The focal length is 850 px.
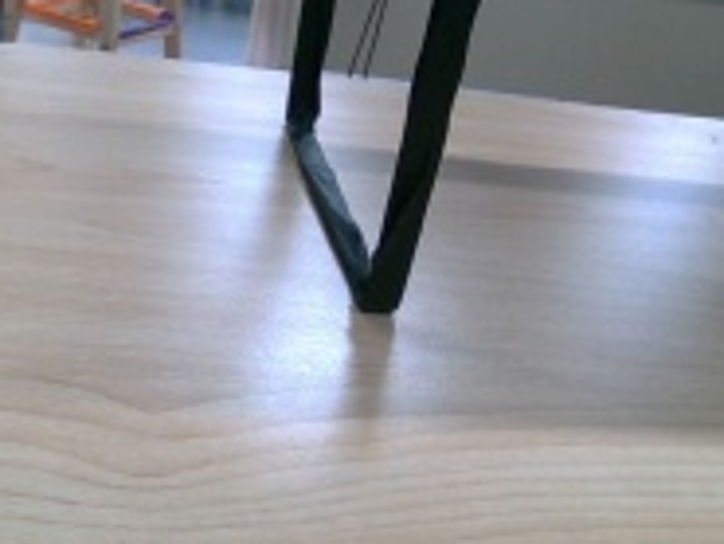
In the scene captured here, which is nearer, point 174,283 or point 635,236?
point 174,283

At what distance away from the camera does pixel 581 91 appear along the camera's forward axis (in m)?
1.81

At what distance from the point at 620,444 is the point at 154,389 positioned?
128 millimetres

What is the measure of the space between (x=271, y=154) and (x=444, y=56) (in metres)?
0.18

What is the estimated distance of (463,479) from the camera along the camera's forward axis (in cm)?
21.6

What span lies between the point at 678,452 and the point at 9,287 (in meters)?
0.20

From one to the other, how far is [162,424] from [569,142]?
1.141 ft

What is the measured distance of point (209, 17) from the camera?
3.33 m

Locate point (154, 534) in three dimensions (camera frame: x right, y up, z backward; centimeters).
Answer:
(-4.4, -5.5, -17.6)

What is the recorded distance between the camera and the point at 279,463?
0.20 metres

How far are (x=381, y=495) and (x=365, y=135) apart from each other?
271 mm

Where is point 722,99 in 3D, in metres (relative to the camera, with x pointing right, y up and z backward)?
(0.742, 0.361, -1.888)

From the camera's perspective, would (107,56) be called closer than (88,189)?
No

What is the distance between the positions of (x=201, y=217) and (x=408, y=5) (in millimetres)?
1410

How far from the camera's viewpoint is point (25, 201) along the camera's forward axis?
0.30m

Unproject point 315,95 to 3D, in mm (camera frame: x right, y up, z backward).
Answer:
(-25, 88, -424)

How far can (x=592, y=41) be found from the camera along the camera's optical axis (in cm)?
176.0

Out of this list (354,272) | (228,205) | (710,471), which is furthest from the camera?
(228,205)

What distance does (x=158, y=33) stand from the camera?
2010 millimetres

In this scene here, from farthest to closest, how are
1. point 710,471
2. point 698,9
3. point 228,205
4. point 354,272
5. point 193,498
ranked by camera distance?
point 698,9, point 228,205, point 354,272, point 710,471, point 193,498

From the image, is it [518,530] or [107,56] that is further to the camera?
[107,56]

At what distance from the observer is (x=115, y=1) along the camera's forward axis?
180.0 centimetres

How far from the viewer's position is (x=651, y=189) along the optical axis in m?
0.45
